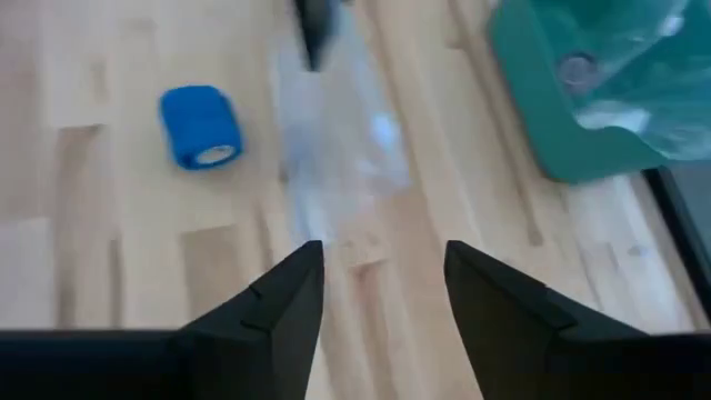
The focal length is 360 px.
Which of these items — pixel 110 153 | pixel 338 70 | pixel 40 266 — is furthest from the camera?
pixel 338 70

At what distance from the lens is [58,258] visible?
0.875 ft

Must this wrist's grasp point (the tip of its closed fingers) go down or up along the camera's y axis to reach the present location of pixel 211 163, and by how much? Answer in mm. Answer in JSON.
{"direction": "up", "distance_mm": 48}

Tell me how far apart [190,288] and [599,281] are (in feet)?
1.348

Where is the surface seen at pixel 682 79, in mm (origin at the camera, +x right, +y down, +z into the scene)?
(348, -126, 378)

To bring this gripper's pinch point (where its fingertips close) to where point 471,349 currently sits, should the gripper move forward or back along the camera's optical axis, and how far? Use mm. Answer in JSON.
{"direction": "back", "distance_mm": 20}

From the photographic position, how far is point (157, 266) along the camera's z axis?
28.3cm

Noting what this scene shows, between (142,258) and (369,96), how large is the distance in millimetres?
257

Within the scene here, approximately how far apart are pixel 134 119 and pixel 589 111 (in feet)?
1.518

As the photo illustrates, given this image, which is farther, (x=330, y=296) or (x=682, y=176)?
(x=682, y=176)

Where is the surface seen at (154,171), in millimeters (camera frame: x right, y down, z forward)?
(-168, -23, 302)

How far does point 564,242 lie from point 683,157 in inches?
5.36

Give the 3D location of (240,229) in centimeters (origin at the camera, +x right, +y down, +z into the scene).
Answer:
(-9.7, 2.6, 30.7)

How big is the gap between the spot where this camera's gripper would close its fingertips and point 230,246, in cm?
22.5

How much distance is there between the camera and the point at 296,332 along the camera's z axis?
0.070 m

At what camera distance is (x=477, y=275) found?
8.4cm

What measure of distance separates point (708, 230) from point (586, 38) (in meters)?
0.282

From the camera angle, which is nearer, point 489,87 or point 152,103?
point 152,103

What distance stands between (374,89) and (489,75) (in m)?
0.150

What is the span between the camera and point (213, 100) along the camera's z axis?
0.937 ft

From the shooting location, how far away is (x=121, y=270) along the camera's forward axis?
27.6 cm

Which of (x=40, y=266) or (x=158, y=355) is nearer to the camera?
(x=158, y=355)

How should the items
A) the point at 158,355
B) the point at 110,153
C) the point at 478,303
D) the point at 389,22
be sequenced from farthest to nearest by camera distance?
the point at 389,22, the point at 110,153, the point at 478,303, the point at 158,355

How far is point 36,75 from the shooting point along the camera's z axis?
29.8cm

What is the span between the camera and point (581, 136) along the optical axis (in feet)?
1.122

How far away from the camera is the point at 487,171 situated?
1.277 ft

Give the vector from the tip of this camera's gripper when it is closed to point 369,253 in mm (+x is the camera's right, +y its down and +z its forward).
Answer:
(3, 32, 222)
